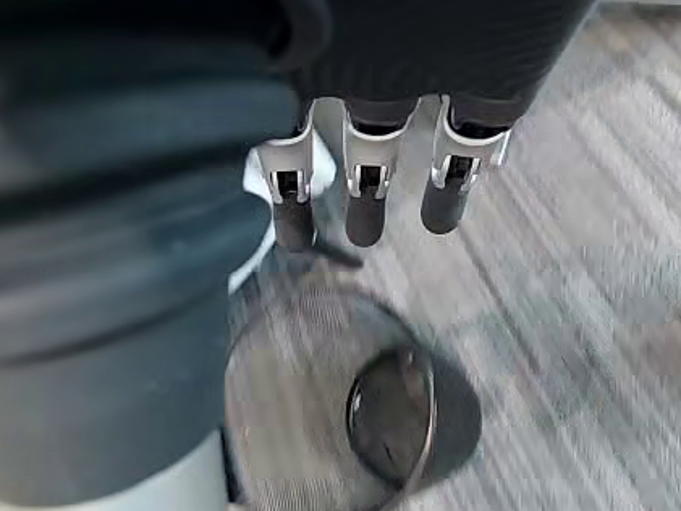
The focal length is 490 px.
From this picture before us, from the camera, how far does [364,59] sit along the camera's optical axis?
0.07 metres

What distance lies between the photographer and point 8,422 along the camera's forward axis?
0.05 meters

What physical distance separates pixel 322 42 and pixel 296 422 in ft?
2.20

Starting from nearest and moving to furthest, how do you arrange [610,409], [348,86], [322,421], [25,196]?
[25,196]
[348,86]
[610,409]
[322,421]

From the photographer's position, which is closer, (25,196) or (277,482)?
(25,196)

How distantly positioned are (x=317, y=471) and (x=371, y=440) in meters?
0.09

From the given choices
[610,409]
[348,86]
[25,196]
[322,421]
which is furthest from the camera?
[322,421]

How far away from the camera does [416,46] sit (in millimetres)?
69

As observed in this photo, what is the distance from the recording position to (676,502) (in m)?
0.47

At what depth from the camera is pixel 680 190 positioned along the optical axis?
53.7 cm

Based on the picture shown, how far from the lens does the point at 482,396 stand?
57.7 cm

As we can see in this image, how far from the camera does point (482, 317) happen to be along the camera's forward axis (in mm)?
604

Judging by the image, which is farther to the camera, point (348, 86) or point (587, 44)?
point (587, 44)

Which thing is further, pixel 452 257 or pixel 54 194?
pixel 452 257

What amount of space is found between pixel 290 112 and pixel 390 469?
604 millimetres

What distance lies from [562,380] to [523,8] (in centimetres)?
55.5

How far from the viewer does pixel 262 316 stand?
76.0 cm

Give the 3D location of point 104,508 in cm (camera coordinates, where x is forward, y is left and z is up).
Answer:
(5.8, 2.8, -3.0)

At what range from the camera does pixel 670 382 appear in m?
0.49

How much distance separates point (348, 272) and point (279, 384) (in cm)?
19.3

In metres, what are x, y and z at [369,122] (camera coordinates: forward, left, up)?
(0.120, -0.007, 0.033)

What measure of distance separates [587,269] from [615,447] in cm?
19.3

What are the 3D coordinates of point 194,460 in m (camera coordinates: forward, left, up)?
(0.066, 0.020, -0.028)
